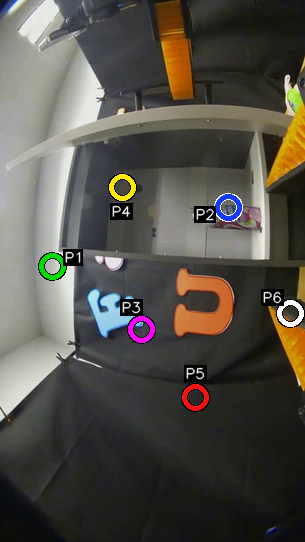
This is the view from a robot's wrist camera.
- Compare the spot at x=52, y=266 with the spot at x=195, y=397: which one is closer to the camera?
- the spot at x=195, y=397
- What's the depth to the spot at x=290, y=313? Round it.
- 0.10 m
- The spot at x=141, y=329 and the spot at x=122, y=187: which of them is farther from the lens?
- the spot at x=141, y=329
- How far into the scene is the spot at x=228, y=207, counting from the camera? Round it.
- 0.46 m
